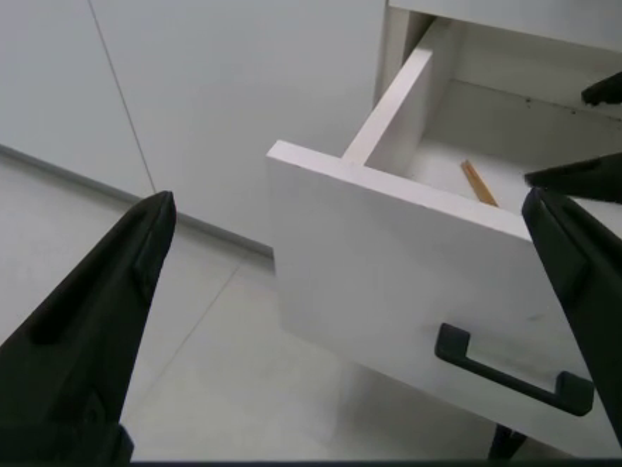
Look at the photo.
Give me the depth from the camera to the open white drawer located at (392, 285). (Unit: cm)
Somewhere near 32 centimetres.
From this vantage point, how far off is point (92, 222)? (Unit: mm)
I'd say 897 millimetres.
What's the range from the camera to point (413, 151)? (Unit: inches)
Somewhere near 21 inches.
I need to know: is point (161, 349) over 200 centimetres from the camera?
Nope
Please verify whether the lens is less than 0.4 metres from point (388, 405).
Nope
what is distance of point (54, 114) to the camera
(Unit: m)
Its depth is about 0.77 metres.
